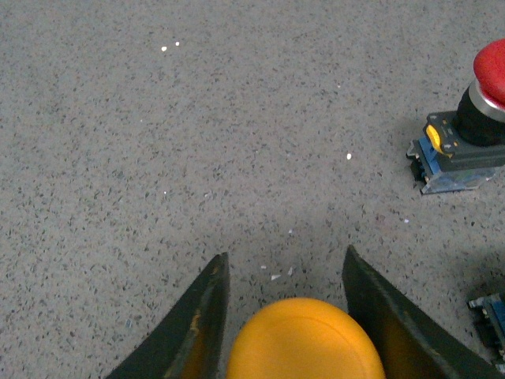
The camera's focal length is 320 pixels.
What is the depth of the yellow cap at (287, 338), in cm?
7.6
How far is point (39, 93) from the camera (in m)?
0.234
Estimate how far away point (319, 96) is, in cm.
22.2
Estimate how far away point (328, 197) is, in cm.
18.3
